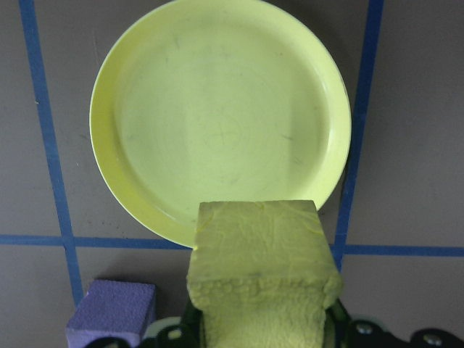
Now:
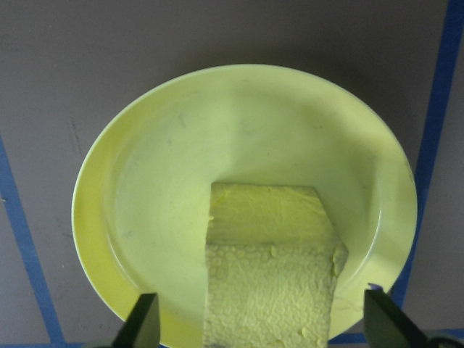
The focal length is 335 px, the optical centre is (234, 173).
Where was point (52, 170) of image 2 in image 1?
[76, 80]
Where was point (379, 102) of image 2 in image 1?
[328, 37]
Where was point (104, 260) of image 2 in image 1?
[111, 155]
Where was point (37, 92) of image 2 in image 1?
[70, 15]
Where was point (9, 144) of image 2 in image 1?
[45, 56]
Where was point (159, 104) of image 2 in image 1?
[160, 26]
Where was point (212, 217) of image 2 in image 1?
moved
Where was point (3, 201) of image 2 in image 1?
[37, 104]
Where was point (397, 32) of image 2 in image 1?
out of view
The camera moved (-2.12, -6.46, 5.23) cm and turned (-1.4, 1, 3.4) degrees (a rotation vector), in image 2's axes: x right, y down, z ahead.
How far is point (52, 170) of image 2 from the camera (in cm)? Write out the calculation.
Same point in image 1: (76, 80)
Lens distortion: small
With the camera's turn undone = (76, 80) rotated by (1.4, -1, -3.4) degrees = (62, 80)
Disparity in y = 80 - 170 = -90 px
Pixels from centre = 80 - 173 = -93 px
Depth = (focal length * move down - pixels from centre * move ahead) / disparity = (335 * (-6.46) - (-93) * 5.23) / (-90) = (-2164.1 - (-486.39)) / (-90) = -1677.71 / (-90) = 18.6 cm
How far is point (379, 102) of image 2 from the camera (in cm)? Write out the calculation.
Same point in image 1: (328, 37)
Lens distortion: small
With the camera's turn undone = (328, 37) rotated by (1.4, -1, -3.4) degrees = (314, 23)
Disparity in y = 23 - 102 = -79 px
Pixels from centre = 23 - 173 = -150 px
Depth = (focal length * move down - pixels from centre * move ahead) / disparity = (335 * (-6.46) - (-150) * 5.23) / (-79) = (-2164.1 - (-784.5)) / (-79) = -1379.6 / (-79) = 17.5 cm
